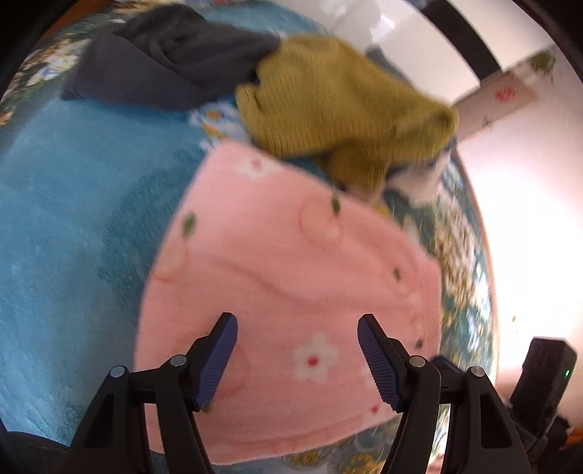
Check whether the olive knit sweater @ (338, 106) lies at a greater depth than the pink fleece garment @ (291, 284). (Y/N)
Answer:
Y
What depth would a depth sensor at the camera report for point (113, 155)? Use a full sentence.
Answer:
From where the picture was taken, point (113, 155) is about 0.162m away.
Guess how far point (163, 197) is from the lens. Tell me briefly.
Answer:
In camera coordinates, point (163, 197) has a depth of 0.181m.
Need the closer of point (326, 237) and point (390, 94) to the camera. Use a full sentence.
Answer:
When point (326, 237) and point (390, 94) are compared by distance to the camera, the closer is point (326, 237).
